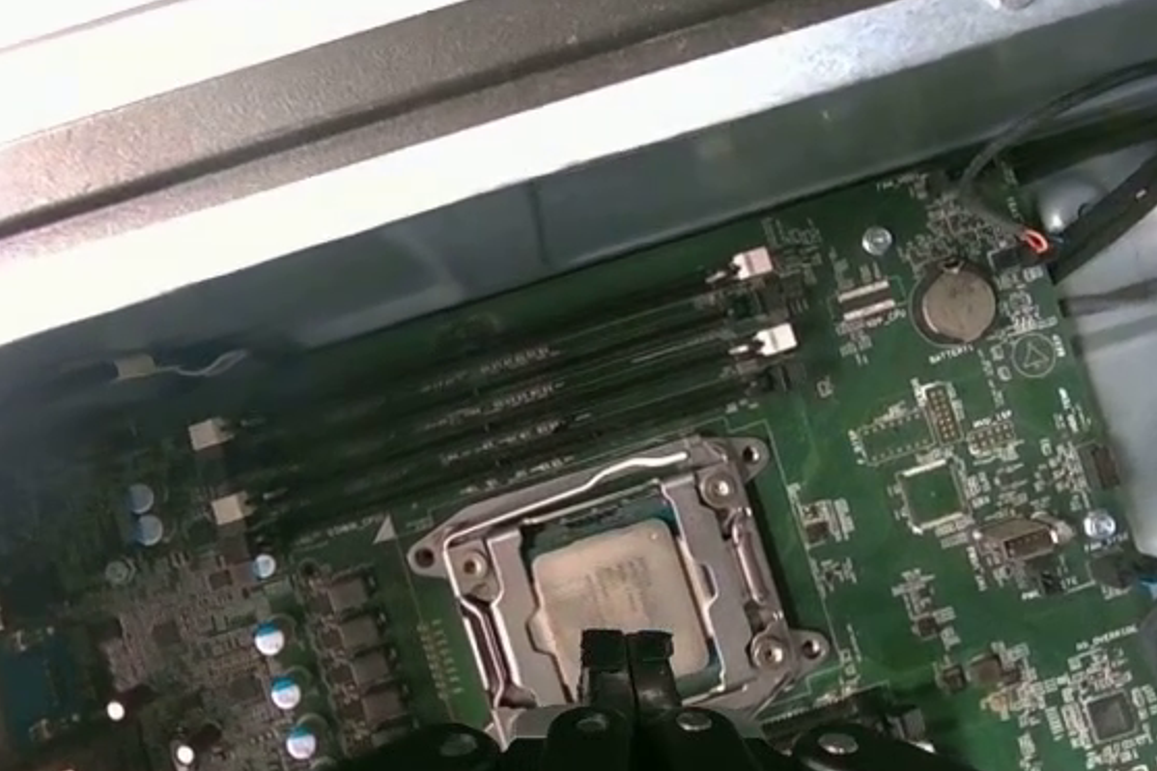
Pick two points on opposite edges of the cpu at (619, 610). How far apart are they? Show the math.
Physical size ≈ 4.3 cm
Edges: (534, 636), (690, 590)
Apparent size = sqrt((690 - 534)^2 + (636 - 590)^2) = 163 px
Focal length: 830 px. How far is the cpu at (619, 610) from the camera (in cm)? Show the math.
Depth = focal length * physical size / apparent size = 830 * 4.3 / 163 = 21.9 cm
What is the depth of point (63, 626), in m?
0.22
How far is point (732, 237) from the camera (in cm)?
22.8
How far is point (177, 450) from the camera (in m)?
0.23
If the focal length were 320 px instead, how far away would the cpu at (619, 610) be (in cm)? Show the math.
Depth = focal length * physical size / apparent size = 320 * 4.3 / 163 = 8.4 cm
